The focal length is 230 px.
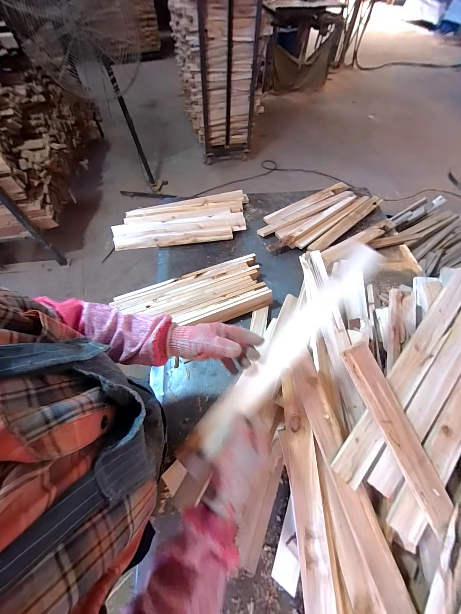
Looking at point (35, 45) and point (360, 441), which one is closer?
point (360, 441)

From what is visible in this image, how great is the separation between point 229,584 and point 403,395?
0.511 meters

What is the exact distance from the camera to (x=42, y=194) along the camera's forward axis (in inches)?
53.89

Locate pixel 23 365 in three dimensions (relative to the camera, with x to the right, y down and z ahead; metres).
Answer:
(-0.183, 0.052, 0.204)

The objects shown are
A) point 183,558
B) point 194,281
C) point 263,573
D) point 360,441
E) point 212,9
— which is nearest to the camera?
point 183,558

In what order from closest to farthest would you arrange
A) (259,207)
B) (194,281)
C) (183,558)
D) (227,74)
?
(183,558), (194,281), (259,207), (227,74)

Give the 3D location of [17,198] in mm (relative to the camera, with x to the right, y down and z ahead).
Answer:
(-1171, -596, 1266)

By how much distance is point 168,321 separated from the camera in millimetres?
425

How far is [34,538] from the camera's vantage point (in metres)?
0.153

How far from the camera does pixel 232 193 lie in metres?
1.055

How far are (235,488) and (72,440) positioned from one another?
0.228 m

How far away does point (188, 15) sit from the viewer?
1.551 metres

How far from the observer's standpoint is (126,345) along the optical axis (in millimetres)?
386

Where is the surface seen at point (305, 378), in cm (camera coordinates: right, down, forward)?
(14.9, 14.2, 45.7)

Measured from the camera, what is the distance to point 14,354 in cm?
20.5

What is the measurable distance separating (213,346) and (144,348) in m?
0.115

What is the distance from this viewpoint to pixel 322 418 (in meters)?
0.439

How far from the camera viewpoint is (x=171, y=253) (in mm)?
896

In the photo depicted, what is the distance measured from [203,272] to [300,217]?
507mm

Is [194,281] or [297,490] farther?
[194,281]

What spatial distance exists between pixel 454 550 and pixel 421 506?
7.2 centimetres

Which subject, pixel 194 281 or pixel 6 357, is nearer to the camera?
pixel 6 357

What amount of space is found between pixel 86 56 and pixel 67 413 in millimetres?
2229
